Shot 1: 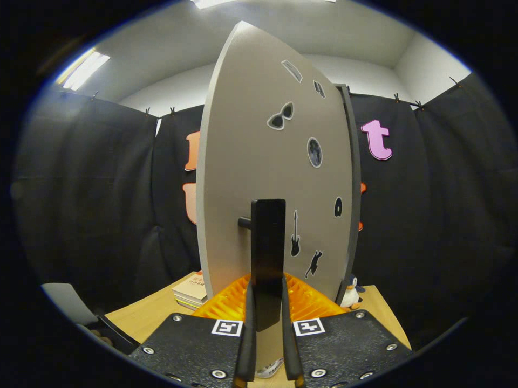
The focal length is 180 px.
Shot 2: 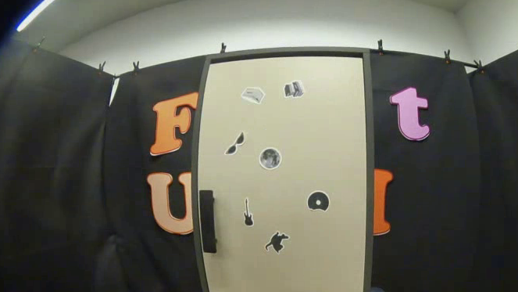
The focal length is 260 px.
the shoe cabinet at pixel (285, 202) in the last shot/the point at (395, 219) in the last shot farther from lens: The point at (395, 219) in the last shot.
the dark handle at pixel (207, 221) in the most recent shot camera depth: 49.4 centimeters.
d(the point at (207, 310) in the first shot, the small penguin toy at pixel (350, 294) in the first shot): 75.8 centimeters.
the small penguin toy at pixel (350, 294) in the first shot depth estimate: 56.0 centimeters.
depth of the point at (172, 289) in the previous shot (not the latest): 56.6 centimeters.
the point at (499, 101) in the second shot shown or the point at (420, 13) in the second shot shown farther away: The point at (420, 13) in the second shot shown.
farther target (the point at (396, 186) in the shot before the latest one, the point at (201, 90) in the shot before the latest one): The point at (201, 90) in the shot before the latest one.
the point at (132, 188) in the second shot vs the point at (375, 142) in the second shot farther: The point at (132, 188) in the second shot.
